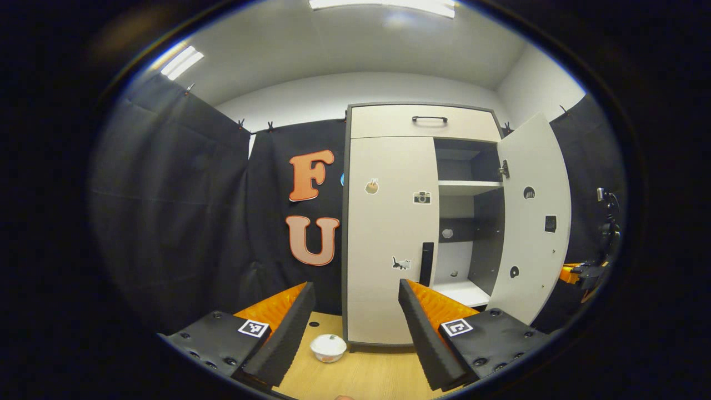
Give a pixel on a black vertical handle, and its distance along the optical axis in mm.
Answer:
(426, 264), 408 mm

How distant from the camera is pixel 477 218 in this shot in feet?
2.198

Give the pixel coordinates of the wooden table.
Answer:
(366, 377)

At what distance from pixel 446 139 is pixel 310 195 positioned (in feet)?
2.657

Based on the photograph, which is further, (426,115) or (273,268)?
(273,268)

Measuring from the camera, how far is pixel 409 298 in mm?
115

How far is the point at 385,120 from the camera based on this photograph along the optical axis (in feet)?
1.682

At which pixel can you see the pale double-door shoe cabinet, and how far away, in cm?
(422, 120), 48.7 cm

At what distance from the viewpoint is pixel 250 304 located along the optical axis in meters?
0.828

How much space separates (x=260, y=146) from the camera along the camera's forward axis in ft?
3.697

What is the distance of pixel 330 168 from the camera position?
1052 millimetres

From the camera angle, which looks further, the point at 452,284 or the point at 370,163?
the point at 452,284

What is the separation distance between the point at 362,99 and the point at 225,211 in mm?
1641

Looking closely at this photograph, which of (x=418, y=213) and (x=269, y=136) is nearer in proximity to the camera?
(x=418, y=213)

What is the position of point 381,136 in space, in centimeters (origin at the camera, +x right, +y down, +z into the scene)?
(8.4, -22.9, 50.8)

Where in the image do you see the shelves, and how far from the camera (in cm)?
(469,188), 51.3 cm

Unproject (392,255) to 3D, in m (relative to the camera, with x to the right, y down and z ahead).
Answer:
(0.103, 0.163, 0.459)

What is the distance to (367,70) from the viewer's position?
5.067 ft

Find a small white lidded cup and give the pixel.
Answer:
[328,348]

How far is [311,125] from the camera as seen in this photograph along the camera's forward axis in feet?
3.733

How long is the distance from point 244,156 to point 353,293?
117.7cm

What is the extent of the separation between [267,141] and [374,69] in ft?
5.233
